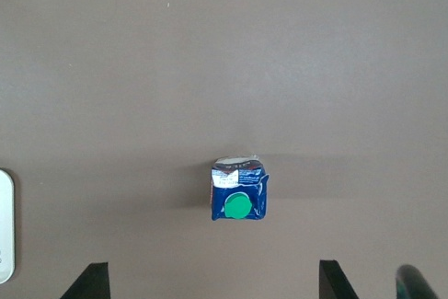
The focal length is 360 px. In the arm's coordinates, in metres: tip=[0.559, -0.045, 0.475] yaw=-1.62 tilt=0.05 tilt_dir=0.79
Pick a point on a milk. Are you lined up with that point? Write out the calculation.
Milk: at (237, 189)
Going straight down, the gripper lands at: (240, 150)
Offset right in the picture ≈ 0.001 m
Offset up in the picture ≈ -0.029 m
Picture right, in the arm's axes = (cos(yaw), sin(yaw)) = (cos(-1.62), sin(-1.62)) = (-0.049, -0.999)
Picture up, in the arm's axes = (-sin(yaw), cos(yaw)) = (0.999, -0.049)
Move = offset right · picture right + offset up · picture up = 0.001 · (-0.049, -0.999) + (-0.029) · (0.999, -0.049) = (-0.029, 0.000) m
New position = tip + move = (0.559, -0.045) + (-0.029, 0.000) = (0.530, -0.045) m
Length of the move = √((-0.029)² + 0.000²) = 0.029 m
Lined up (within 0.02 m)? 0.029 ≥ 0.02, so no
